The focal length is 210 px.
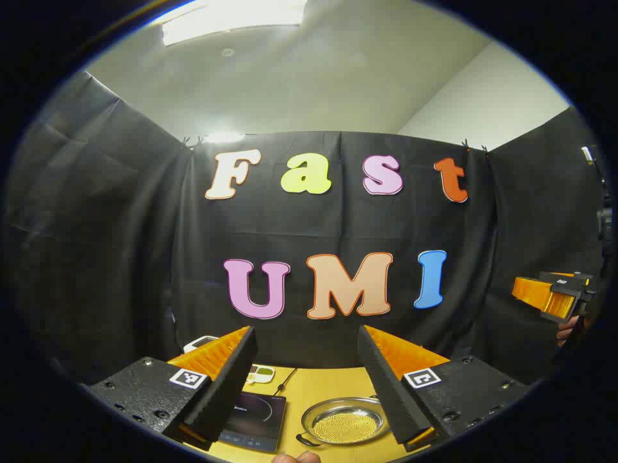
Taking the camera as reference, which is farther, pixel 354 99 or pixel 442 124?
pixel 354 99

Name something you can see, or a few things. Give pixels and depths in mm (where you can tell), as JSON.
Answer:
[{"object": "dark induction cooktop", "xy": [254, 422]}, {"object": "pot", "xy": [344, 422]}, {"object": "small dark handle", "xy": [302, 440]}, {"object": "bright light panel", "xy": [234, 18]}, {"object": "yellow bench", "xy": [335, 385], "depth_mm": 602}]

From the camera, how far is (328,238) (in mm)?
818

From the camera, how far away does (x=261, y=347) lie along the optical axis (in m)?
0.770

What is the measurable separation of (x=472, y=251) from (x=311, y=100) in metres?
2.072

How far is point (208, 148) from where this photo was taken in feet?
3.333

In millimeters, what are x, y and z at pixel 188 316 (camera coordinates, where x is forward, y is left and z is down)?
(818, 598, 476)

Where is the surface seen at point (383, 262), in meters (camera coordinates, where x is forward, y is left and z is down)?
(0.784, -0.300, 0.142)

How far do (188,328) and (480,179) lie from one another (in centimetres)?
175.2

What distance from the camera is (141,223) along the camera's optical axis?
0.712 m

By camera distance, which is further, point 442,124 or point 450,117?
point 442,124

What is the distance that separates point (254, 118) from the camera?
198.5cm

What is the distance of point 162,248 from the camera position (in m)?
0.829

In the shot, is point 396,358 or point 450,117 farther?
point 450,117

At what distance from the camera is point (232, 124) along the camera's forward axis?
2050mm

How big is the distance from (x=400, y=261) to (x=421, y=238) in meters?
0.147

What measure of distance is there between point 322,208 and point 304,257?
0.241m

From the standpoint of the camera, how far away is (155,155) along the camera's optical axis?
0.775m
